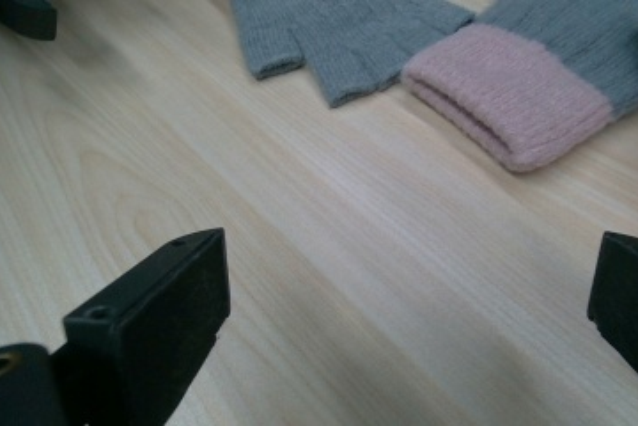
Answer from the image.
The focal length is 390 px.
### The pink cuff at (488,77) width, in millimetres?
77 millimetres

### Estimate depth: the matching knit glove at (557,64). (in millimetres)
170 millimetres

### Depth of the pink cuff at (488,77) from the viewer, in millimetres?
164 millimetres

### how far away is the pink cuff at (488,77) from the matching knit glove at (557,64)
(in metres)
0.034 metres

